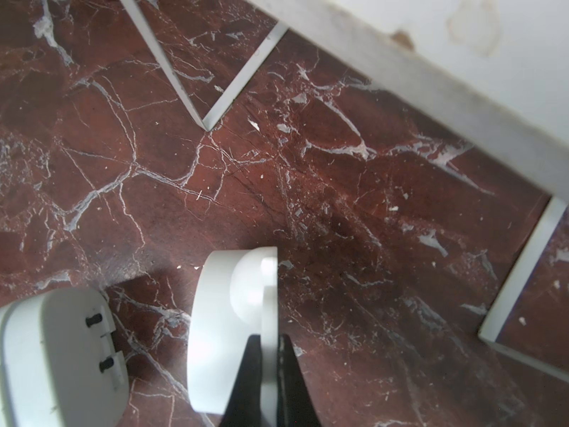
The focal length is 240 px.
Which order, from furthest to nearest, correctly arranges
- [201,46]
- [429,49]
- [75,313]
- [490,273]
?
1. [201,46]
2. [490,273]
3. [75,313]
4. [429,49]

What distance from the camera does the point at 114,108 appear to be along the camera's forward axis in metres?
0.22

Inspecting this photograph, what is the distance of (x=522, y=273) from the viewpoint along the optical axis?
208 millimetres

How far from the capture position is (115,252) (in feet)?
0.66

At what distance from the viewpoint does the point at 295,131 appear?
0.731 feet

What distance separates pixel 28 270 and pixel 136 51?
0.715ft

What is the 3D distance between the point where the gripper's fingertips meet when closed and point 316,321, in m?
0.11

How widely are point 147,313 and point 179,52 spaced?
0.23 meters

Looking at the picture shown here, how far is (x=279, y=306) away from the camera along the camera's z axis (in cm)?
19.9

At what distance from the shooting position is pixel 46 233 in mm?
201

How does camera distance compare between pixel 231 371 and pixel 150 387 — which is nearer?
pixel 231 371

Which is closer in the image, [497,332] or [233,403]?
[233,403]

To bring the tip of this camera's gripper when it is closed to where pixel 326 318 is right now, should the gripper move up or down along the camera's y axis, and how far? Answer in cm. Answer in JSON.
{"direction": "down", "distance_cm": 3.0}

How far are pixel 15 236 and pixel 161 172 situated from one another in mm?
143

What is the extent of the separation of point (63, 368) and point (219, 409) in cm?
8.7

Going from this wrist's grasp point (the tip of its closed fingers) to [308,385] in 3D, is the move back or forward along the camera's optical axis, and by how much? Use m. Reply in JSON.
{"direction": "forward", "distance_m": 0.096}

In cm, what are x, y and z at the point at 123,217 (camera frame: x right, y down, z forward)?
(-14.6, 0.3, 20.5)

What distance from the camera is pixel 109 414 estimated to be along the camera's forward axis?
0.15 meters

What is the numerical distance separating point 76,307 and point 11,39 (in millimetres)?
287

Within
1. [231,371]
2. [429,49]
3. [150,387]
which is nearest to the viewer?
[429,49]

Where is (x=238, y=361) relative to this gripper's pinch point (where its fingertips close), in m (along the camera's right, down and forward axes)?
(-0.014, 0.013, 0.012)

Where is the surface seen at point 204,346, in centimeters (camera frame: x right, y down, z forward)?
(-3.8, 5.7, 11.0)

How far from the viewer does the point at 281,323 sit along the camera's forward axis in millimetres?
197

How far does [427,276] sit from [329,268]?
80 millimetres

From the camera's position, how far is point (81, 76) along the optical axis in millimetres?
225

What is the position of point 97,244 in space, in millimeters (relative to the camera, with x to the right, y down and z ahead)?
(-167, 26, 201)
